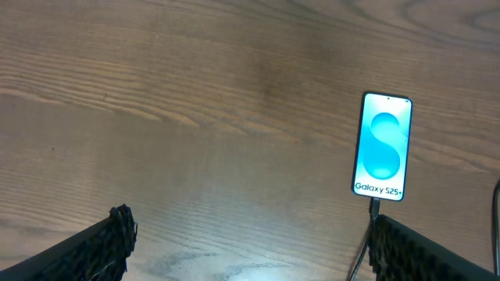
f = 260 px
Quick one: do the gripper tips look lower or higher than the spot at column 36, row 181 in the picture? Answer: The gripper tips are lower in the picture.
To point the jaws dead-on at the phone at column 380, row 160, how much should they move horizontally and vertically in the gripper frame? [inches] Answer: It's 7.5 in to the right and 4.7 in down.
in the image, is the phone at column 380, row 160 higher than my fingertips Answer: Yes.
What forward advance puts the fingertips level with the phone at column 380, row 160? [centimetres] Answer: Around 25.4 cm to go.
